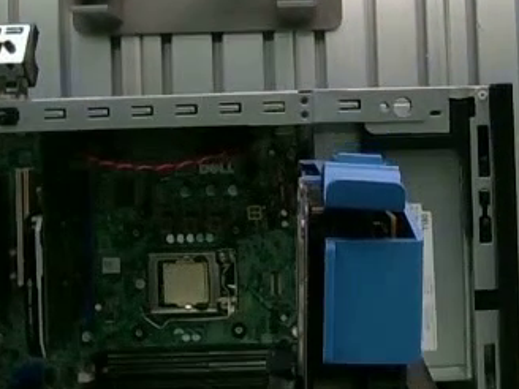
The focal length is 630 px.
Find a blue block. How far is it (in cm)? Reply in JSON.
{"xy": [371, 274], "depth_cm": 12.5}
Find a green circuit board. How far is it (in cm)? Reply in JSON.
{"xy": [140, 250], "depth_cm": 46.4}
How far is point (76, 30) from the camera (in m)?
0.48
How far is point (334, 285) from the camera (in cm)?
12.5
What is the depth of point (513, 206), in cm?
31.6
